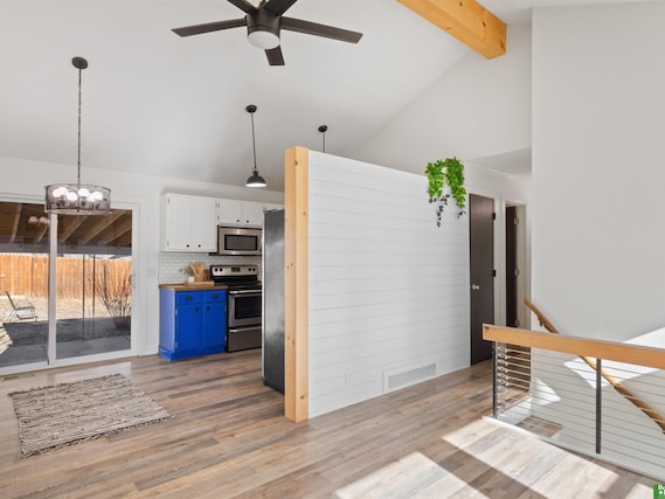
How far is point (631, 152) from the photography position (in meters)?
3.53

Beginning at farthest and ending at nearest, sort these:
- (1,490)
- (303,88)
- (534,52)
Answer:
(303,88) > (534,52) > (1,490)

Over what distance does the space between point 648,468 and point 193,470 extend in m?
3.53

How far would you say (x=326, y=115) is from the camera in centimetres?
571

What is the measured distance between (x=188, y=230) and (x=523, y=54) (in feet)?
16.1

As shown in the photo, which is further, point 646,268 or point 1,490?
point 646,268

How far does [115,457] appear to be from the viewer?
2.94m

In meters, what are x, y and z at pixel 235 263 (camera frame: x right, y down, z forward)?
(-1.63, 0.24, 7.00)

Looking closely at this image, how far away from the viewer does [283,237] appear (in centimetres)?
425

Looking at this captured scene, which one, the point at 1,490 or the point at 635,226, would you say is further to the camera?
the point at 635,226

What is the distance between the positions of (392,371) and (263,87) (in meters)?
3.56

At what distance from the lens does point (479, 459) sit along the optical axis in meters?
2.86

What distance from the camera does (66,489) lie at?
255cm

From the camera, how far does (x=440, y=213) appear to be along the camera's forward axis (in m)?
4.98

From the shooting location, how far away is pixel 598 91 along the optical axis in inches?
147

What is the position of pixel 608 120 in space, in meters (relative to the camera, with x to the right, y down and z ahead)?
(2.45, -1.14, 3.67)

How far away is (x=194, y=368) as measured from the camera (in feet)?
17.2

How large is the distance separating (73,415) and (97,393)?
0.59 meters

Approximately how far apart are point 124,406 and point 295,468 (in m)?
2.03

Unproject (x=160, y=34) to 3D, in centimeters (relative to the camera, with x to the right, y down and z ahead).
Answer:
(-164, -205, 397)

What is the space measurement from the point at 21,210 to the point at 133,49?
2699mm

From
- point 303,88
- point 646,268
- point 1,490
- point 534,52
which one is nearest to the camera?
point 1,490
